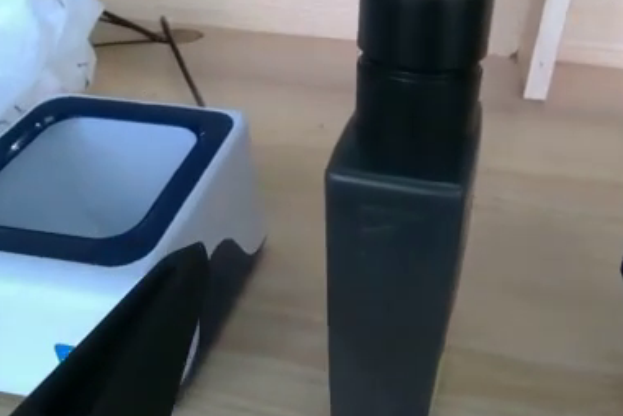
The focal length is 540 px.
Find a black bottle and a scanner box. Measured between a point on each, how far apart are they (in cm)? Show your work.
Black bottle: at (403, 166), depth ≈ 12.4 cm
Scanner box: at (115, 179), depth ≈ 19.9 cm
Offset in the image plane ≈ 10.4 cm
Depth offset = 19.9 - 12.4 = 7.5 cm
Straight-line distance = √(offset in the image plane² + depth offset²) = √(10.4² + 7.5²) = 12.8 cm
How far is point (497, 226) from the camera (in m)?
0.29
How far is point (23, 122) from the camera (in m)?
0.22
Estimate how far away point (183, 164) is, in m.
0.20
